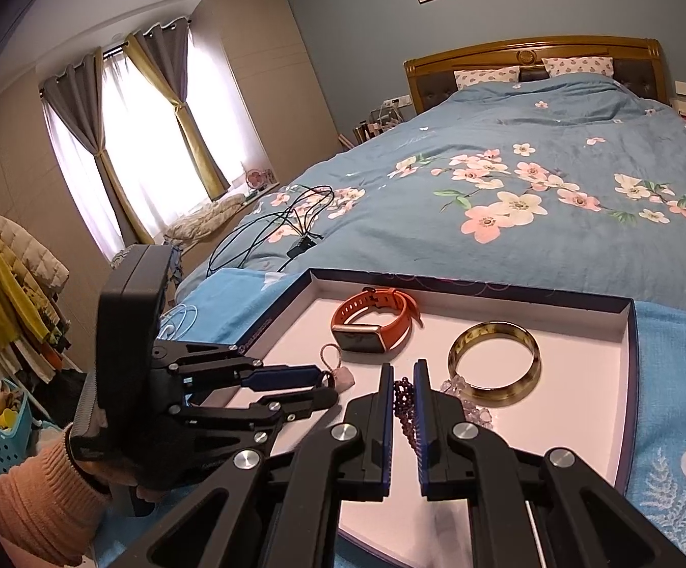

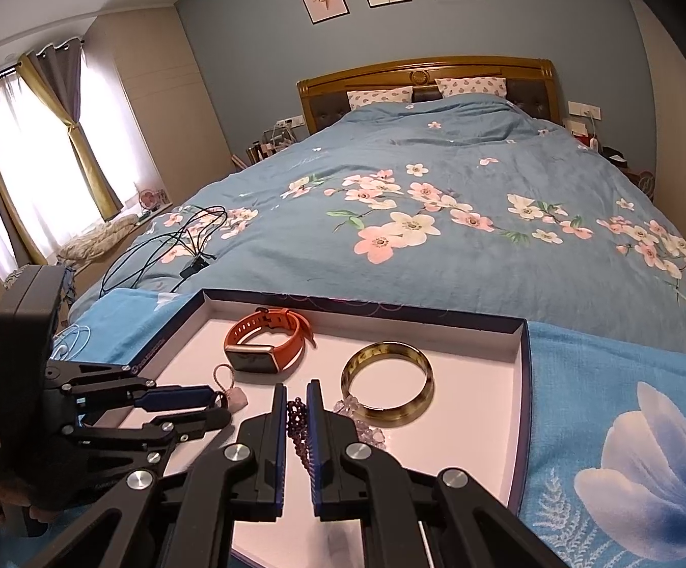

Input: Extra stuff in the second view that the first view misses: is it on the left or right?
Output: Right
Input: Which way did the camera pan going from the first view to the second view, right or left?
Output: Right
